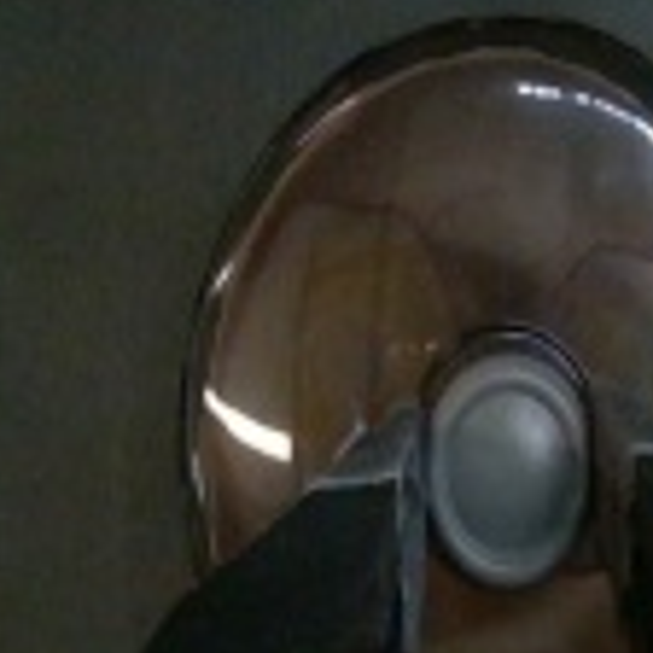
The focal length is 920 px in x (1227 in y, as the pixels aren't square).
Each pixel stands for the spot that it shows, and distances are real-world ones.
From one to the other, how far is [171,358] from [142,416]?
0.55 inches

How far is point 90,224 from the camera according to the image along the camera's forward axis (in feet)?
0.85

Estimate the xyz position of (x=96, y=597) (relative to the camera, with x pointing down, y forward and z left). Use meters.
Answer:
(0.054, 0.255, 0.060)

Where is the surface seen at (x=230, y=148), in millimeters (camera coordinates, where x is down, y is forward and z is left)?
(-36, 255, 25)

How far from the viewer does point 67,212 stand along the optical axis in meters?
0.26

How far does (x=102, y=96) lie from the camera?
261mm

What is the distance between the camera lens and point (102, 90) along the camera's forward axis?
0.26 metres

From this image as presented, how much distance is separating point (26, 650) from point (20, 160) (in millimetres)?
99

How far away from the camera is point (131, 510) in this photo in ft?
0.83

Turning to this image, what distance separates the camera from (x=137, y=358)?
256 millimetres

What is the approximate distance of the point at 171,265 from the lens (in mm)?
256

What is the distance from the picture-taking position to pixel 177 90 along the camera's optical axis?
0.846ft

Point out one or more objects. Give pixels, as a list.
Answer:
- lid (504, 405)
